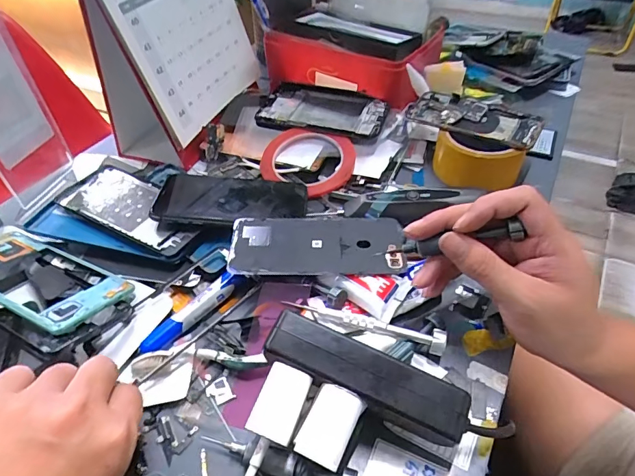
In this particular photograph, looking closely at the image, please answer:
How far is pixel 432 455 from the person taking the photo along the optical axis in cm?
28.3

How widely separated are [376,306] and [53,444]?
0.758 feet

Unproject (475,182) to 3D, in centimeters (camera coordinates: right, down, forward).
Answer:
(17.8, -6.3, 48.2)

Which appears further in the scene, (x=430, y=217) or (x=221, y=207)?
(x=221, y=207)

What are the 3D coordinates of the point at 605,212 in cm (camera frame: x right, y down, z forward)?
(97.6, -8.7, 144.4)

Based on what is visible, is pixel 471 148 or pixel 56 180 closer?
pixel 471 148

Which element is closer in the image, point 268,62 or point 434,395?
point 434,395

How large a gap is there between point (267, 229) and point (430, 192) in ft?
0.529

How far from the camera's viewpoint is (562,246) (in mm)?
283

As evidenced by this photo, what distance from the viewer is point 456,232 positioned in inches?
11.65

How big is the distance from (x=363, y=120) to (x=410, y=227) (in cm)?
23.7

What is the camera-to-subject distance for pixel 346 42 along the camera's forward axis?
1.849ft

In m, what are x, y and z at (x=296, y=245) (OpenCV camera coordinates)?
(-0.019, 0.007, 0.378)

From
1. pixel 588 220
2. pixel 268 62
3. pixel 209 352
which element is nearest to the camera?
pixel 209 352

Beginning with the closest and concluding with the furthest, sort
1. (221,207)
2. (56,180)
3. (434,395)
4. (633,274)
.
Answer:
1. (434,395)
2. (221,207)
3. (56,180)
4. (633,274)

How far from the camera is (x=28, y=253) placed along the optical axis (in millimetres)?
392

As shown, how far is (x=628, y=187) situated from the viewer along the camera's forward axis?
1491 millimetres

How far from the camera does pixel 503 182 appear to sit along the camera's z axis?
47.7 cm

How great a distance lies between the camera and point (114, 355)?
1.125ft

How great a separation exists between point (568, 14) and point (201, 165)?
8.580 feet

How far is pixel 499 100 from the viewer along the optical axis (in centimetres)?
59.0

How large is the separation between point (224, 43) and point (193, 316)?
1.246 feet

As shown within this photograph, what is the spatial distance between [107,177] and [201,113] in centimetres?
13.5
